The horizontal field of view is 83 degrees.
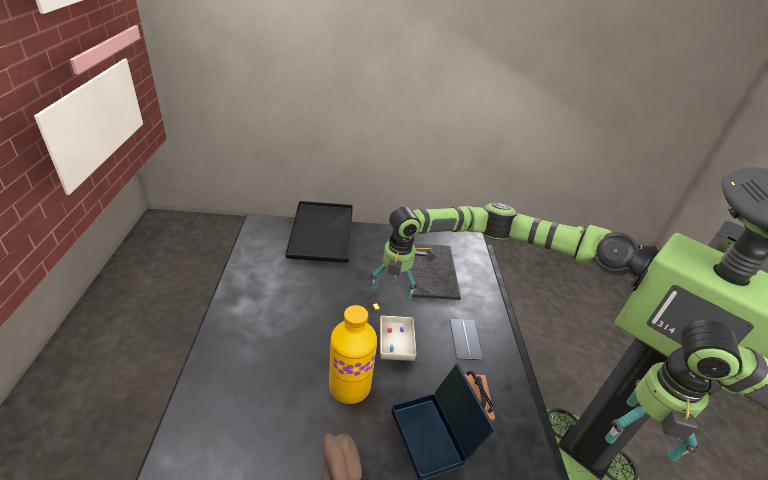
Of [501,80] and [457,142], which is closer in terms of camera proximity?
[501,80]

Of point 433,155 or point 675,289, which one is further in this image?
point 433,155

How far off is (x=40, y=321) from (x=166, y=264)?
66.5 cm

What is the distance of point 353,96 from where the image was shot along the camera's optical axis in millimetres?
2496

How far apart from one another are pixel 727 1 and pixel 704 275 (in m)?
2.105

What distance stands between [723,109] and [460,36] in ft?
5.375

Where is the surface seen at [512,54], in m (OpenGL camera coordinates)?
(0.694, 1.002, -2.364)

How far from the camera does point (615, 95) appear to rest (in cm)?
250.8

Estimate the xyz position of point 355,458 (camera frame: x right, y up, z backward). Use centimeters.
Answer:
(-6.4, -48.8, -97.6)

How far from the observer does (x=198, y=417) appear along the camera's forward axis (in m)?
1.047

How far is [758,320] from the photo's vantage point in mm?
870

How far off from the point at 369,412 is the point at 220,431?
355mm

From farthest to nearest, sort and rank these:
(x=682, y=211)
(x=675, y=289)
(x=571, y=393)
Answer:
1. (x=682, y=211)
2. (x=571, y=393)
3. (x=675, y=289)

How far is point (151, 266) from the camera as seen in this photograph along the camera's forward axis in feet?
8.283

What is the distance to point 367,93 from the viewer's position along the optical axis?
2486mm

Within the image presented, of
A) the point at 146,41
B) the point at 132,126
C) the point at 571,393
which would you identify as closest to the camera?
the point at 132,126

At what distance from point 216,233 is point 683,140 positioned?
2974mm

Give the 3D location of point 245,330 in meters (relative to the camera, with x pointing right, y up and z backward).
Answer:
(-0.400, -0.261, -1.263)

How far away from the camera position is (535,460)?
3.431 ft

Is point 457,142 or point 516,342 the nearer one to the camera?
point 516,342

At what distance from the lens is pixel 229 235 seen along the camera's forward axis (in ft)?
9.233

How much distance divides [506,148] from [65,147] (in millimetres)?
2225

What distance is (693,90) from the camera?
2495 millimetres
